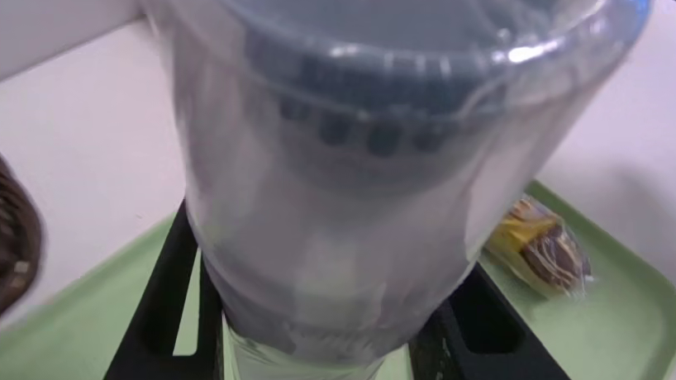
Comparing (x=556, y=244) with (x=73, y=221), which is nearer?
(x=73, y=221)

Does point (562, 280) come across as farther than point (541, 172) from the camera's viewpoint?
No

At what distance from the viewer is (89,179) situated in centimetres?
32.1

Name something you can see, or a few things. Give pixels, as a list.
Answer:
- bottle [365, 155]

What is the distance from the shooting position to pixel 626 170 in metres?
0.456

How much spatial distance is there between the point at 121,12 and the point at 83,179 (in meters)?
0.150

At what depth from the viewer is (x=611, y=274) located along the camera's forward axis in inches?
15.18

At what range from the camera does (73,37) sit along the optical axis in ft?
1.218

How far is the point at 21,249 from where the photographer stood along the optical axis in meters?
0.180

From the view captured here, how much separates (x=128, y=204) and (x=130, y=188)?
0.012m

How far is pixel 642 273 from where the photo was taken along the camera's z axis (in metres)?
0.390

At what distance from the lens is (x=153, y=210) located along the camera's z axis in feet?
1.050

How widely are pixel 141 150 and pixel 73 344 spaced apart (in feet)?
0.451

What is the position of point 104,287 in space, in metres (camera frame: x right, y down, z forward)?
(-0.130, 0.054, 0.281)

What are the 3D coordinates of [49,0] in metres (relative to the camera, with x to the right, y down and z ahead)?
(-0.192, -0.127, 0.336)

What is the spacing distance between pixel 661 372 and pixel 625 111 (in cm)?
24.2

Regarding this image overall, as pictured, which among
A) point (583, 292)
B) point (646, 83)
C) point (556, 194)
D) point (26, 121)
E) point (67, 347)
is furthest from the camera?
point (646, 83)

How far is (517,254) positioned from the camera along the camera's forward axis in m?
0.349
